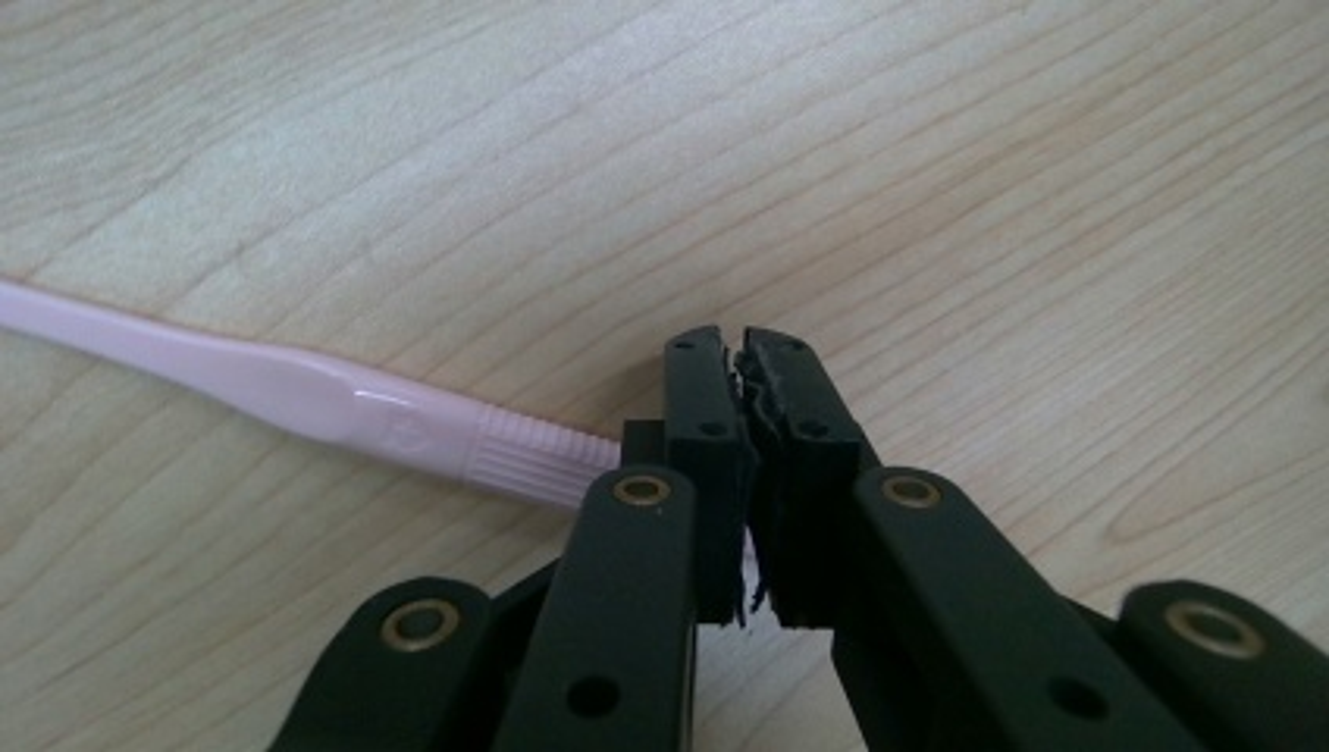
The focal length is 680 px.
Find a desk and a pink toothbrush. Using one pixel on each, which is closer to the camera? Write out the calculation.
Desk: at (1017, 189), depth: about 12.2 cm
Pink toothbrush: at (336, 402), depth: about 10.2 cm
Depths: 10.2 < 12.2
Closer: pink toothbrush
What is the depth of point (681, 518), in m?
0.07
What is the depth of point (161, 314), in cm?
9.7
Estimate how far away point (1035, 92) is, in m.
0.12
